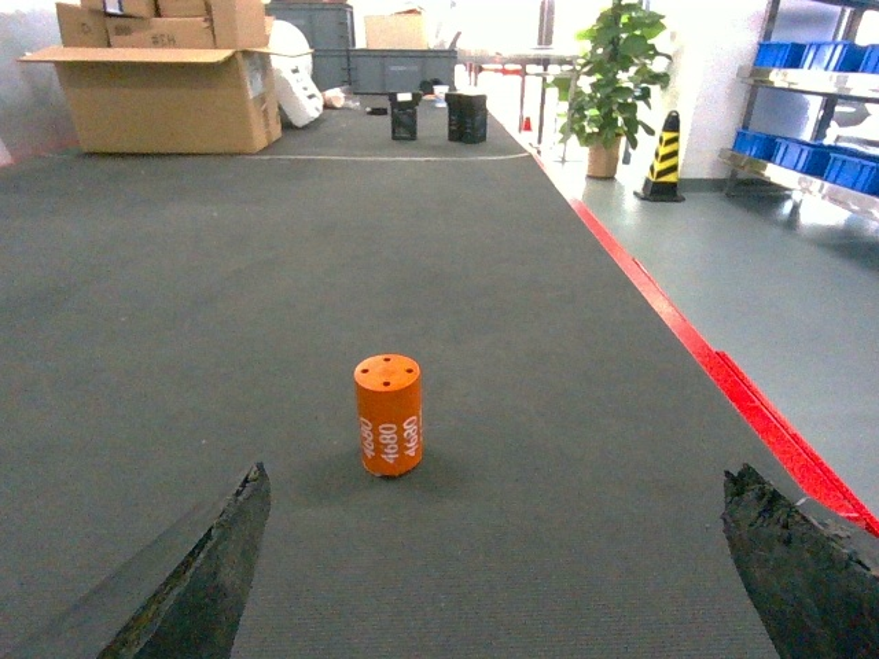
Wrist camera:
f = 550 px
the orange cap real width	0.044 m
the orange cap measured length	0.087 m
